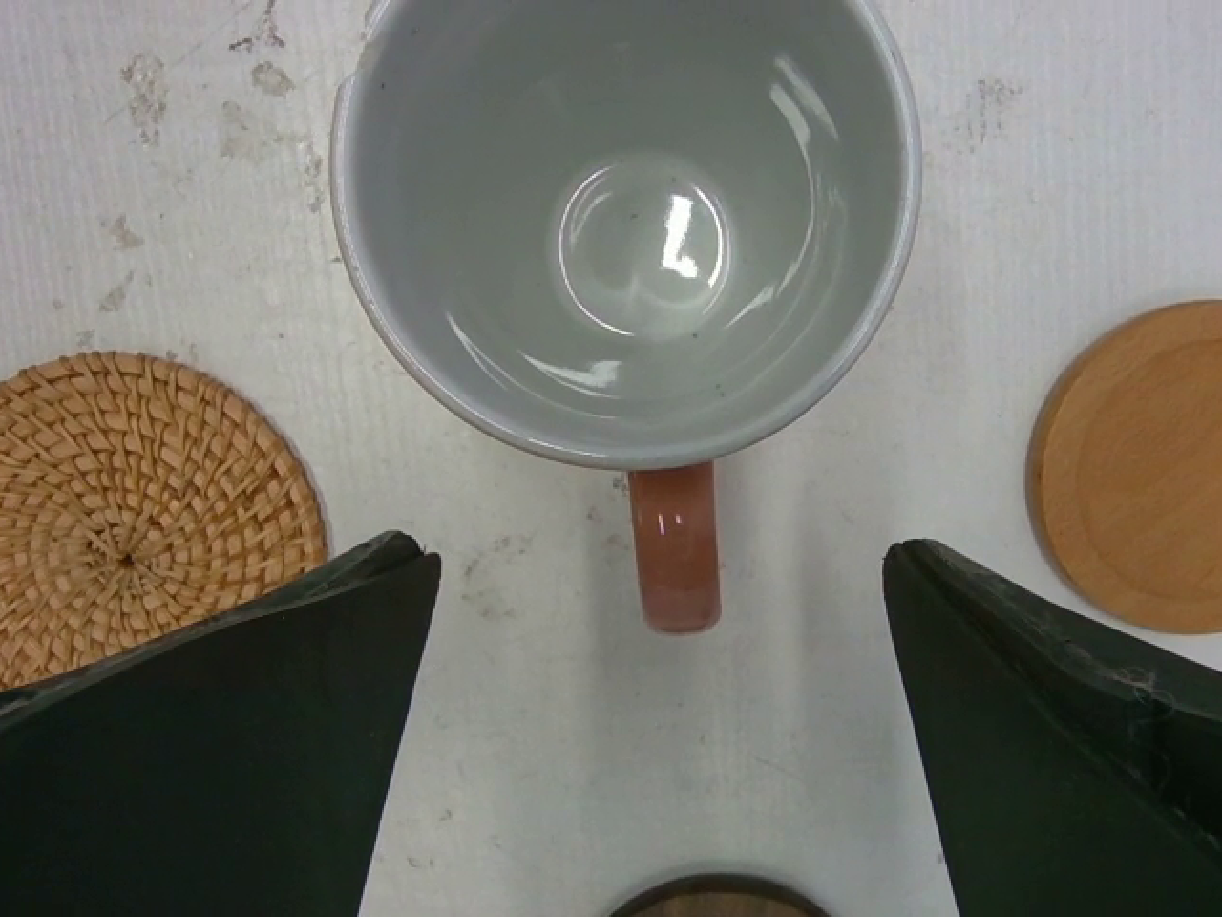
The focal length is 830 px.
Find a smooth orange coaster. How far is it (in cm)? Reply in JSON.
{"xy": [1203, 444], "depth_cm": 21.8}
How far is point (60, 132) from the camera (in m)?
0.209
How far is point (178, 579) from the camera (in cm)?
22.0
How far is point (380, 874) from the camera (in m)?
0.236
